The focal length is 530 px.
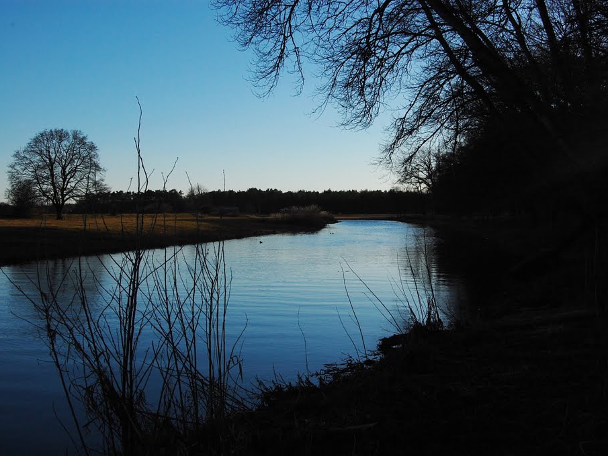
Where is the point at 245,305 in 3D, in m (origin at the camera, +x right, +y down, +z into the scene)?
(-1.17, 1.56, 10.56)

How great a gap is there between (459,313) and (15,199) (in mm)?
41095

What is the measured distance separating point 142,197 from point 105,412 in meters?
1.31

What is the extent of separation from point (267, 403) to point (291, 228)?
46154 millimetres

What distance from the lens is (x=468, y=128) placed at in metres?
9.36

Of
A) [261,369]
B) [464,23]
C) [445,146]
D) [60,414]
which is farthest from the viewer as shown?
[445,146]

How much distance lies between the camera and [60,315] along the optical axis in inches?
117

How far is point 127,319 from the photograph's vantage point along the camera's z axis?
115 inches

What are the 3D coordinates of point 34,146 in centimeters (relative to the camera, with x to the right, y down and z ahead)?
(-2139, -645, 4189)

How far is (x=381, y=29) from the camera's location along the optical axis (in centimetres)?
797

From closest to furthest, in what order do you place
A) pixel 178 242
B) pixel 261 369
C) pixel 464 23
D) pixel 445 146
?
1. pixel 261 369
2. pixel 464 23
3. pixel 445 146
4. pixel 178 242

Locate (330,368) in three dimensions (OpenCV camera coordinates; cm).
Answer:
(29, 158, 592)

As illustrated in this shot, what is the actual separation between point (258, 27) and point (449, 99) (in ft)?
10.7

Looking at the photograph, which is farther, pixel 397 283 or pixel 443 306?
pixel 397 283

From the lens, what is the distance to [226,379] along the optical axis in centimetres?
378

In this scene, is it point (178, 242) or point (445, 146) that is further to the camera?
point (178, 242)

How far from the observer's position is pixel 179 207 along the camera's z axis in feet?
13.3

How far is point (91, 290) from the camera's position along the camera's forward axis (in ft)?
39.7

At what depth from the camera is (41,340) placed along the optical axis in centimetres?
732

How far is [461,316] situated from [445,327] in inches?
31.1

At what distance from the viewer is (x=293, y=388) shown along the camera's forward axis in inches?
191

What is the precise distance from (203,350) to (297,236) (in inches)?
1290

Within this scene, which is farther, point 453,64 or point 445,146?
point 445,146
